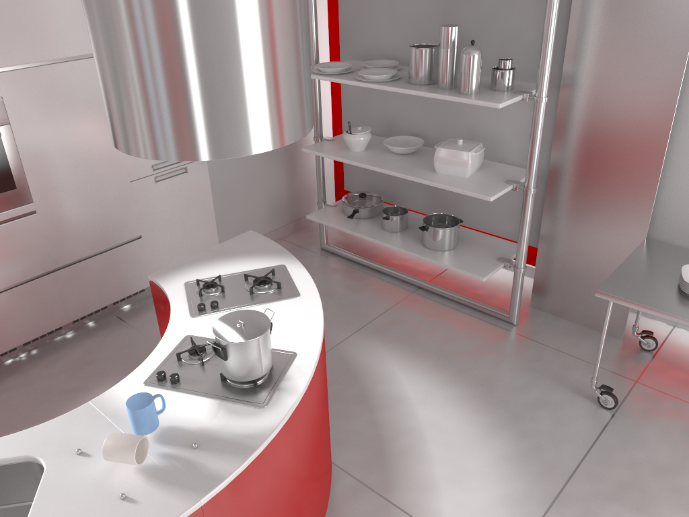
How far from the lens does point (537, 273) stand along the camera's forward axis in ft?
12.6

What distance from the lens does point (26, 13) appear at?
3.09 m

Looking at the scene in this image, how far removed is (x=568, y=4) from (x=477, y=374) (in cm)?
206

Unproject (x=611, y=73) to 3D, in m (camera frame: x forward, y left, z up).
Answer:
(3.09, -1.38, 0.96)

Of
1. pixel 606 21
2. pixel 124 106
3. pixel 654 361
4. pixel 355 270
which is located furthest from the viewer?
pixel 355 270

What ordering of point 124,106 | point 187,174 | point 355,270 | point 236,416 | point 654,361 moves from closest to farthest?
1. point 124,106
2. point 236,416
3. point 654,361
4. point 187,174
5. point 355,270

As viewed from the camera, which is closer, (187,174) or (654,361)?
(654,361)

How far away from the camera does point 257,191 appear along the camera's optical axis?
15.3ft

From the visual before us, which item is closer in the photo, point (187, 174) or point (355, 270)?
point (187, 174)

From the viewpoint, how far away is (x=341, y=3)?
4.17 m

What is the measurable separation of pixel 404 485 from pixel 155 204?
2450mm

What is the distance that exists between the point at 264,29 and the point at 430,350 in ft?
7.92

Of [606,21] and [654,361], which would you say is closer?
[606,21]

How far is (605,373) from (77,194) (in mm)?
3239

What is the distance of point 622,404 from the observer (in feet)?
10.2

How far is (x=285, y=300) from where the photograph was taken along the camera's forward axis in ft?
8.09

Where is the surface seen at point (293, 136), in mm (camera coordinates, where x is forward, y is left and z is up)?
(1794, 153, 367)

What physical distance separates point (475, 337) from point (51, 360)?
2.58m

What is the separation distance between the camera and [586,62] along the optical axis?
3.15 meters

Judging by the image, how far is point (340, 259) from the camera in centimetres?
463

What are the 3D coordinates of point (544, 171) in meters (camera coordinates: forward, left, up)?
(3.62, -1.21, 0.52)

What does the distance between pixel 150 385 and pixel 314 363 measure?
0.56 metres

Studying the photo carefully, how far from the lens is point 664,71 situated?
2.92 meters
